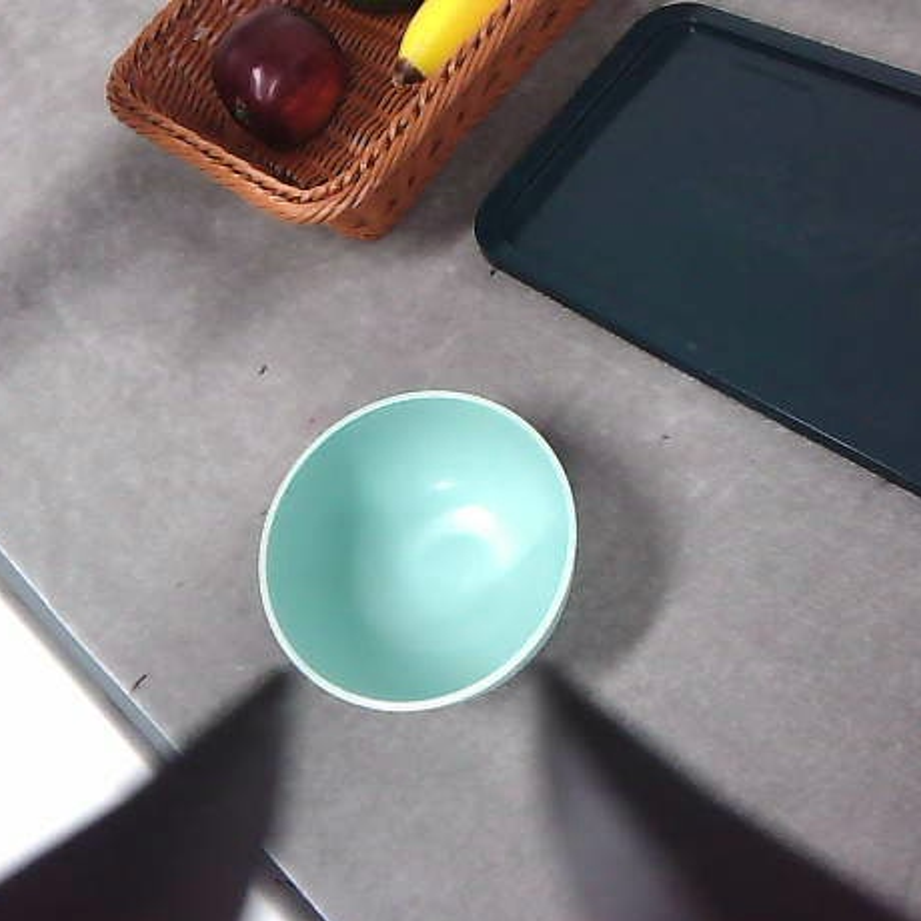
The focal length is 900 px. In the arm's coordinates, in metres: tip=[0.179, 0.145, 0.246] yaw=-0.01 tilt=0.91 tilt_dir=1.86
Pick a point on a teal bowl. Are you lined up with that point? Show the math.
Teal bowl: at (419, 549)
Going straight down, the gripper lands at: (638, 855)
Gap right in the picture ≈ -0.076 m
Gap up in the picture ≈ 0.119 m
Picture right, in the arm's axes = (cos(yaw), sin(yaw)) = (cos(-0.01), sin(-0.01)) = (1.000, -0.010)
Picture up, in the arm's axes = (-sin(yaw), cos(yaw)) = (0.010, 1.000)
Move = gap right * picture right + gap up * picture up = -0.076 * (1.000, -0.010) + 0.119 * (0.010, 1.000) = (-0.075, 0.120) m
New position = tip + move = (0.179, 0.145) + (-0.075, 0.120) = (0.104, 0.265) m
Distance to move = sqrt((-0.075)^2 + 0.120^2) = 0.142 m
Lined up (within 0.02 m)? 0.142 >= 0.02, so no
